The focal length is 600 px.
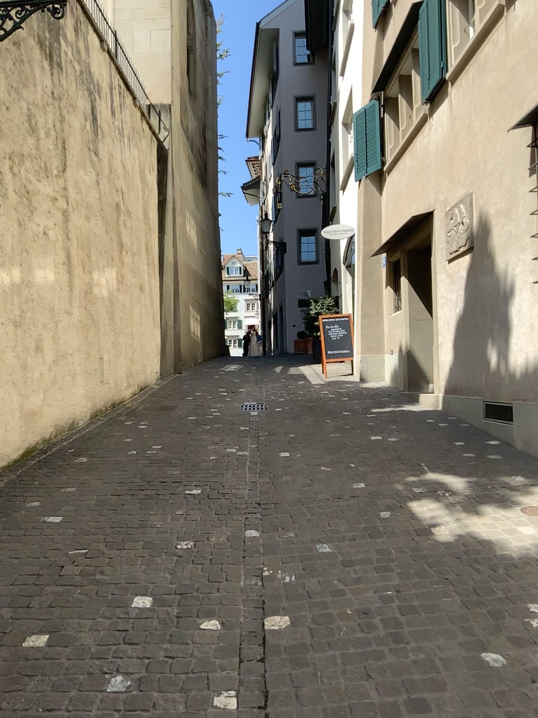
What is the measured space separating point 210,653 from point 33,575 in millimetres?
1201

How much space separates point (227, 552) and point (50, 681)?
1.30 meters

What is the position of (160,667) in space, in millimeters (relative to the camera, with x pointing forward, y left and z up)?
(2389, 441, -1240)

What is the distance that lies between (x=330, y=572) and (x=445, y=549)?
2.31ft

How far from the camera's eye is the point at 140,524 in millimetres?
3840

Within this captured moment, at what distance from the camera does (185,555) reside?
3.40 m

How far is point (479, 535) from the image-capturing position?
356 centimetres

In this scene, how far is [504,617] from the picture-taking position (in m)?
2.67

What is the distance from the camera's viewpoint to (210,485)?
182 inches

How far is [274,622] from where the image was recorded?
270cm

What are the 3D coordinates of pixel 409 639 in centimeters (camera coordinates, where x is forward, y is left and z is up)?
(252, -59, -119)

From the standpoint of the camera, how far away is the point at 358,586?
9.83 ft

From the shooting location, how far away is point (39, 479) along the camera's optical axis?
479 cm

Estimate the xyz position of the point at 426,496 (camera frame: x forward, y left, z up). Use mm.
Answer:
(4250, -1107, -991)

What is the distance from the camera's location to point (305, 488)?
4535 millimetres
